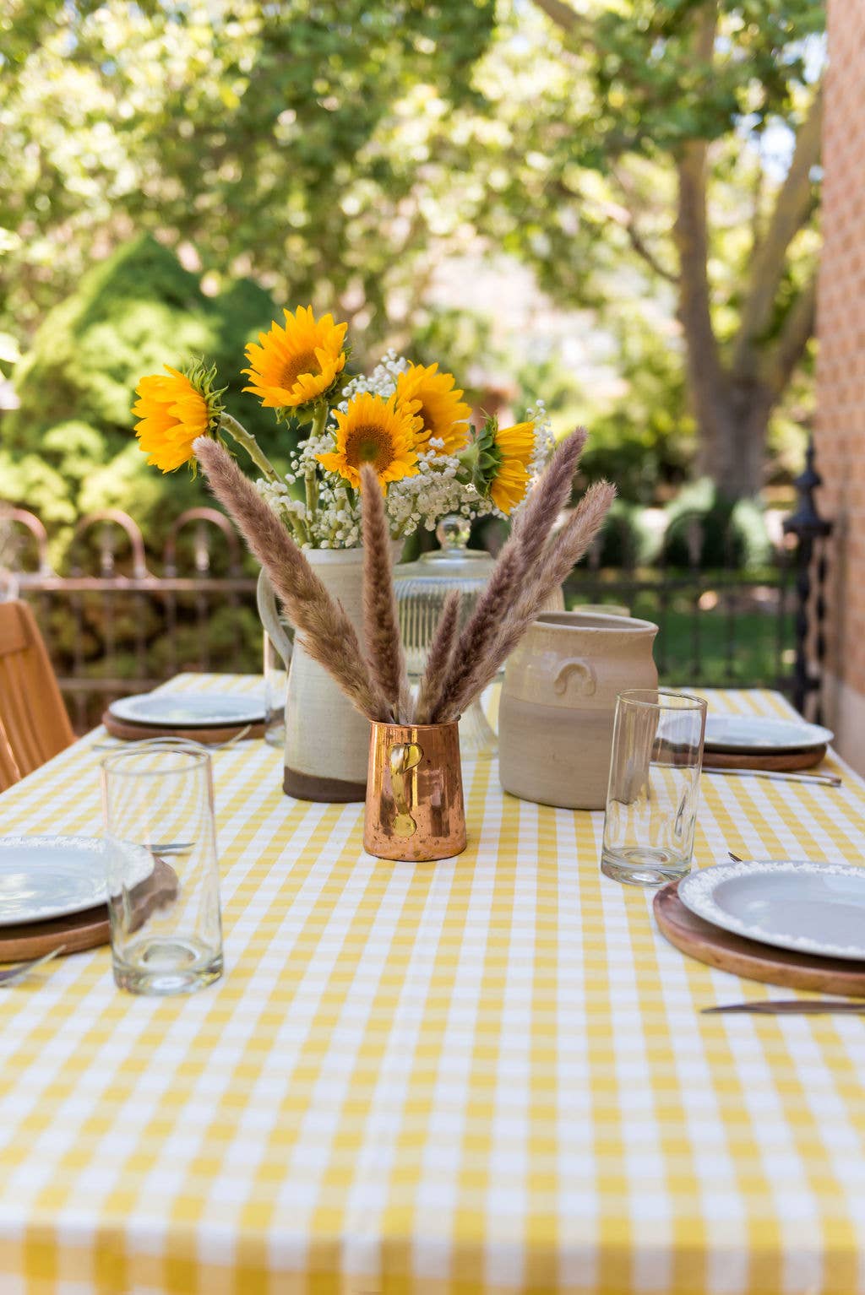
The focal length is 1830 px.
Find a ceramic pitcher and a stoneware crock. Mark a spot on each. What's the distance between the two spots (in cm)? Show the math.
Ceramic pitcher: at (318, 694), depth ≈ 174.7 cm
Stoneware crock: at (568, 705), depth ≈ 171.3 cm
Gap in the image plane ≈ 23.8 cm
Depth gap = 174.7 − 171.3 = 3.4 cm
Straight-line distance = √(gap in the image plane² + depth gap²) = √(23.8² + 3.4²) = 24.0 cm
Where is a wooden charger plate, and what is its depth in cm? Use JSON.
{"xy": [176, 732], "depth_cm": 202.4}
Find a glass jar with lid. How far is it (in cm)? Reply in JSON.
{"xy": [427, 610], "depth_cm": 187.5}
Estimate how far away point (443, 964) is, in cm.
140.8
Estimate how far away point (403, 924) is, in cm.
147.1
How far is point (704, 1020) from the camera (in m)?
1.33
